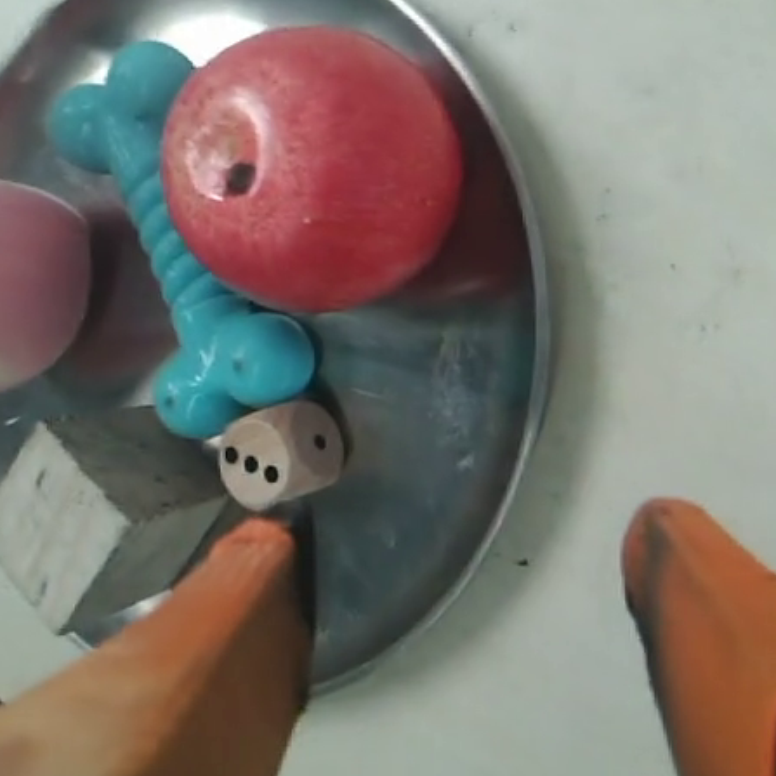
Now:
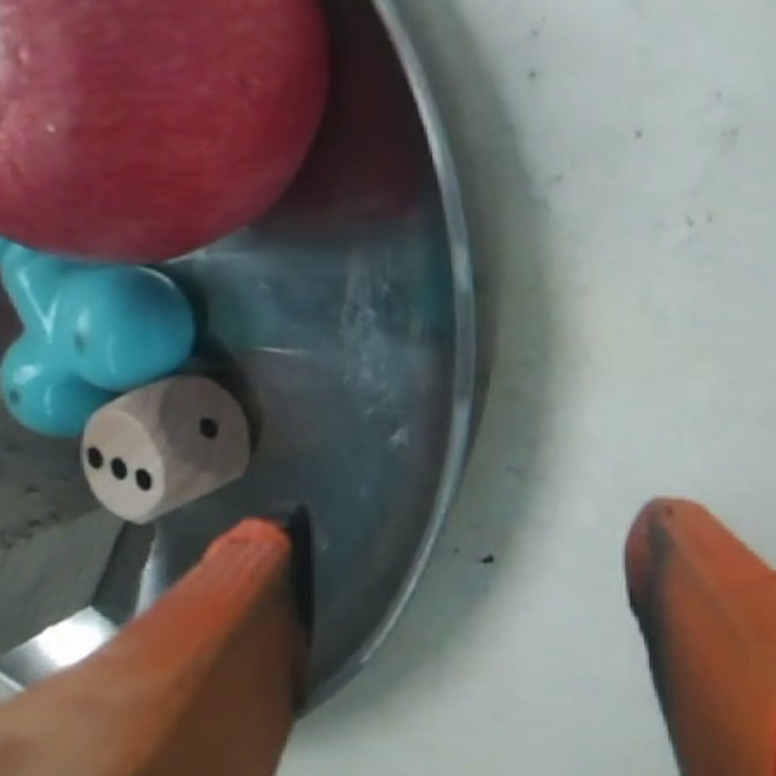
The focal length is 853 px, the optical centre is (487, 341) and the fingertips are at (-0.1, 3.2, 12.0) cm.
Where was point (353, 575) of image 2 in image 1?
[415, 569]
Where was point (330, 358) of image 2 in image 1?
[420, 398]
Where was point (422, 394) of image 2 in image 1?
[491, 431]
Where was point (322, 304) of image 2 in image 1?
[419, 359]
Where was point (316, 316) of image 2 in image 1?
[413, 367]
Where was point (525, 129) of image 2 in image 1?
[592, 251]
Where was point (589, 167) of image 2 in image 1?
[635, 283]
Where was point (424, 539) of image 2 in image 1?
[486, 536]
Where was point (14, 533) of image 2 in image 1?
[152, 510]
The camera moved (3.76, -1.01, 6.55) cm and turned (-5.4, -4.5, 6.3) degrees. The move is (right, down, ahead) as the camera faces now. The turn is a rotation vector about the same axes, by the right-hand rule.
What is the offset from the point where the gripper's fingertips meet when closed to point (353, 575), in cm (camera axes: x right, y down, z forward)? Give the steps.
Match in image 1: (415, 569)
Lens distortion: small
With the camera's turn undone = (415, 569) rotated by (5.4, 4.5, -6.3) degrees = (503, 487)
Parallax in x = 503 − 353 = 150 px
Pixels from centre = 503 − 487 = 16 px
Depth = (focal length × move right − pixels from centre × move ahead) / parallax = (853 × 3.76 − 16 × 6.55) / 150 = (3207.28 − 104.8) / 150 = 3102.48 / 150 = 20.7 cm
Right of the camera = (x − centre x) × depth / focal length = (353 − 487) × 20.7 / 853 = -3.3 cm
Down from the camera = (y − centre y) × depth / focal length = (575 − 341) × 20.7 / 853 = 5.7 cm
From the fingertips = (right, down, depth) − fingertips = (-3.3, 5.7, 20.7) − (-0.1, 3.2, 12.0) = (-3.2, 2.5, 8.7) cm
If I closed now, would that point be between the fingertips? no
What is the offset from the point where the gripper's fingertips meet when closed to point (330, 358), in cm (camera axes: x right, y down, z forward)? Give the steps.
Match in image 1: (420, 398)
Lens distortion: small
With the camera's turn undone = (420, 398) rotated by (5.4, 4.5, -6.3) degrees = (489, 321)
Parallax in x = 489 − 330 = 159 px
Pixels from centre = 489 − 487 = 2 px
Depth = (focal length × move right − pixels from centre × move ahead) / parallax = (853 × 3.76 − 2 × 6.55) / 159 = (3207.28 − 13.1) / 159 = 3194.18 / 159 = 20.1 cm
Right of the camera = (x − centre x) × depth / focal length = (330 − 487) × 20.1 / 853 = -3.7 cm
Down from the camera = (y − centre y) × depth / focal length = (358 − 341) × 20.1 / 853 = 0.4 cm
From the fingertips = (right, down, depth) − fingertips = (-3.7, 0.4, 20.1) − (-0.1, 3.2, 12.0) = (-3.6, -2.8, 8.1) cm
If I closed now, would that point be between the fingertips? no
